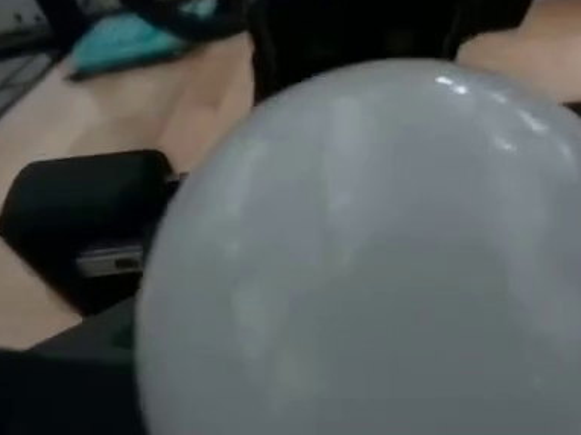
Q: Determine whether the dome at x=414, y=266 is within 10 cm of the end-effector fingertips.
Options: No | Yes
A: Yes
